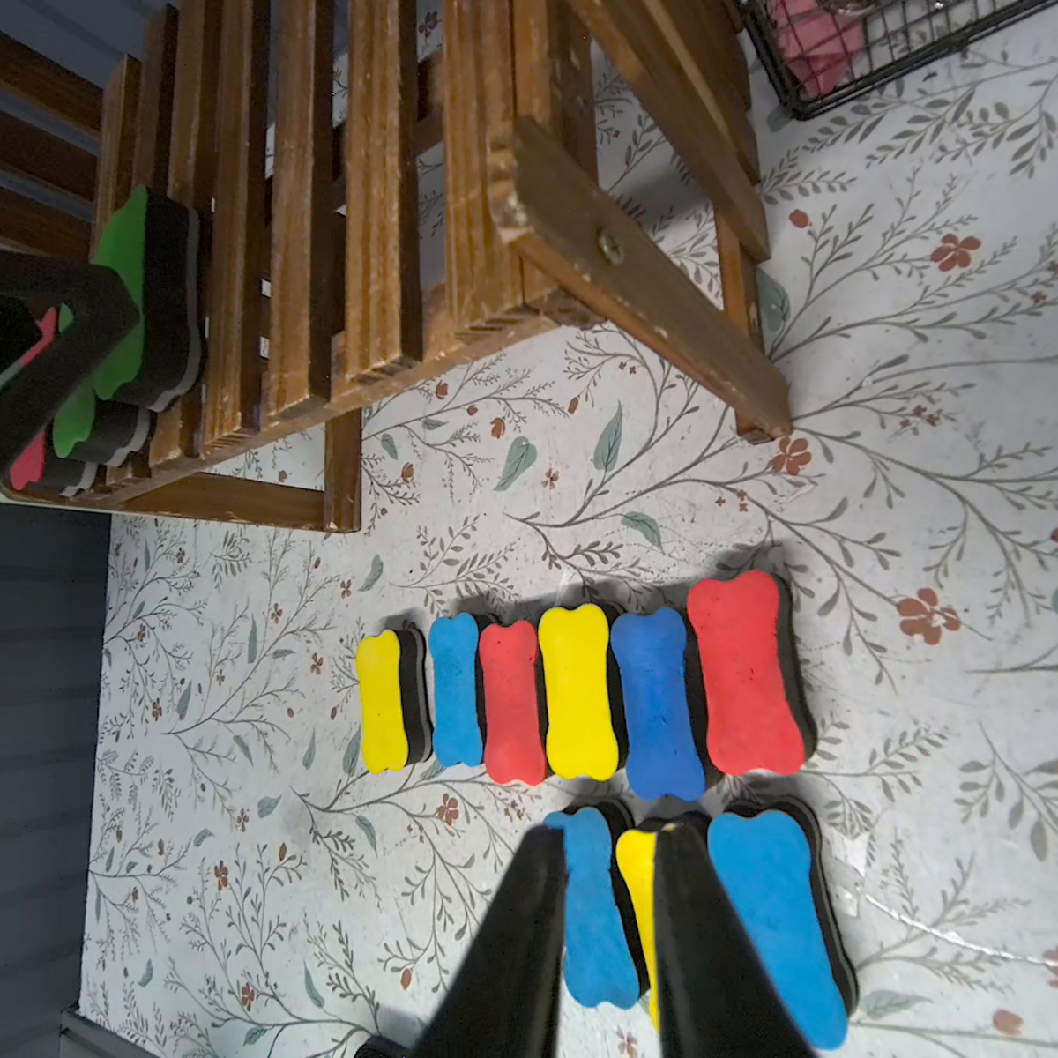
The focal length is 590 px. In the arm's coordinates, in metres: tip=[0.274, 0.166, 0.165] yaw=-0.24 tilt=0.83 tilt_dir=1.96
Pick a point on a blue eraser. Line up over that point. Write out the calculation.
Blue eraser: pixel (649, 641)
Spot straight below the gripper: (843, 728)
Offset right in the picture ≈ -0.071 m
Offset up in the picture ≈ 0.029 m
Picture right, in the arm's axes = (cos(yaw), sin(yaw)) = (cos(-0.24), sin(-0.24)) = (0.971, -0.238)
Picture up, in the arm's axes = (-sin(yaw), cos(yaw)) = (0.238, 0.971)
Move = offset right * picture right + offset up * picture up = -0.071 * (0.971, -0.238) + 0.029 * (0.238, 0.971) = (-0.062, 0.045) m
New position = tip + move = (0.274, 0.166) + (-0.062, 0.045) = (0.212, 0.211) m
Distance to move = sqrt((-0.062)^2 + 0.045^2) = 0.077 m
Already lined up (within 0.02 m)? 0.077 >= 0.02, so no
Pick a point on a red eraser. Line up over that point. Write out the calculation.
Red eraser: pixel (760, 736)
Spot straight below the gripper: (843, 728)
Offset right in the picture ≈ -0.025 m
Offset up in the picture ≈ -0.003 m
Picture right, in the arm's axes = (cos(yaw), sin(yaw)) = (cos(-0.24), sin(-0.24)) = (0.971, -0.238)
Picture up, in the arm's axes = (-sin(yaw), cos(yaw)) = (0.238, 0.971)
Move = offset right * picture right + offset up * picture up = -0.025 * (0.971, -0.238) + (-0.003) * (0.238, 0.971) = (-0.025, 0.003) m
New position = tip + move = (0.274, 0.166) + (-0.025, 0.003) = (0.249, 0.169) m
Distance to move = sqrt((-0.025)^2 + 0.003^2) = 0.025 m
Already lined up (within 0.02 m)? 0.025 >= 0.02, so no
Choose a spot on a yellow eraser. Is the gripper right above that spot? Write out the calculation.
Yellow eraser: pixel (572, 629)
Spot straight below the gripper: (843, 728)
Offset right in the picture ≈ -0.112 m
Offset up in the picture ≈ 0.033 m
Picture right, in the arm's axes = (cos(yaw), sin(yaw)) = (cos(-0.24), sin(-0.24)) = (0.971, -0.238)
Picture up, in the arm's axes = (-sin(yaw), cos(yaw)) = (0.238, 0.971)
Move = offset right * picture right + offset up * picture up = -0.112 * (0.971, -0.238) + 0.033 * (0.238, 0.971) = (-0.101, 0.059) m
New position = tip + move = (0.274, 0.166) + (-0.101, 0.059) = (0.173, 0.225) m
Distance to move = sqrt((-0.101)^2 + 0.059^2) = 0.117 m
Lined up (within 0.02 m)? 0.117 >= 0.02, so no
